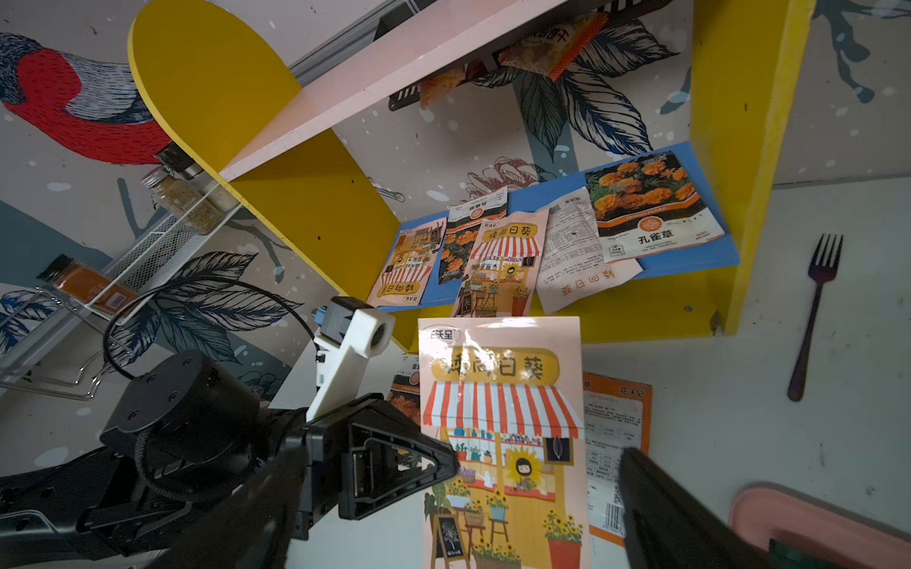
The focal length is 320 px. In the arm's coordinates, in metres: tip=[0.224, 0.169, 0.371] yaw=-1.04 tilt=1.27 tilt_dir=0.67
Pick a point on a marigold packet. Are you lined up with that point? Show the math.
Marigold packet: at (650, 206)
Spot straight below the gripper: (565, 546)
Error right in the picture ≈ 0.164 m
Error up in the picture ≈ 0.303 m
Picture right, in the arm's axes = (cos(yaw), sin(yaw)) = (cos(-1.04), sin(-1.04)) = (0.506, -0.862)
Picture up, in the arm's axes = (-sin(yaw), cos(yaw)) = (0.862, 0.506)
Move = error right · picture right + error up · picture up = 0.164 · (0.506, -0.862) + 0.303 · (0.862, 0.506) = (0.344, 0.012) m
New position = tip + move = (0.224, 0.169) + (0.344, 0.012) = (0.568, 0.181) m
Length of the move = √(0.344² + 0.012²) = 0.344 m
Lined up (within 0.02 m)? 0.344 ≥ 0.02, so no
